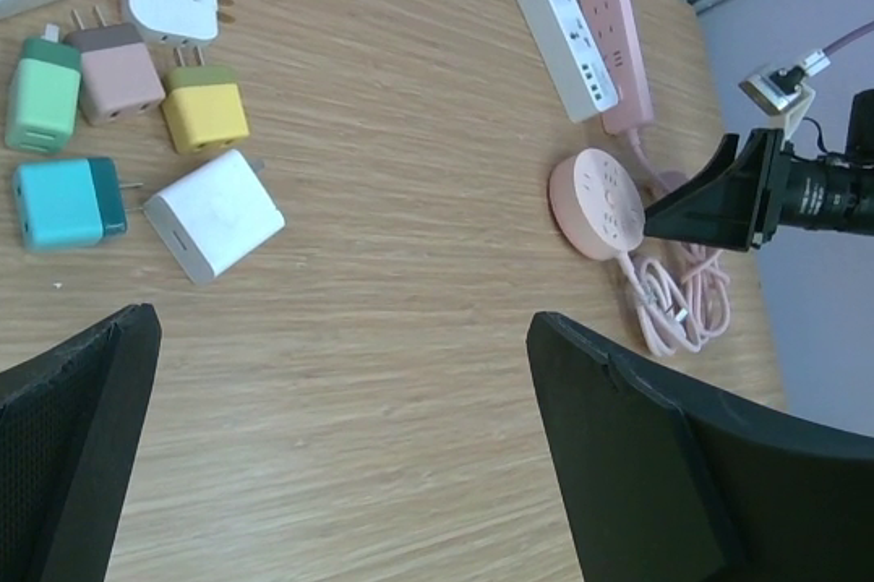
<question>distance camera the teal plug located at (47, 81)
No need to be exact. Don't use digits.</question>
<answer>Thirty centimetres</answer>
<question>how long is the teal plug located at (47, 81)
No need to be exact. Don't use digits.</question>
<answer>Six centimetres</answer>
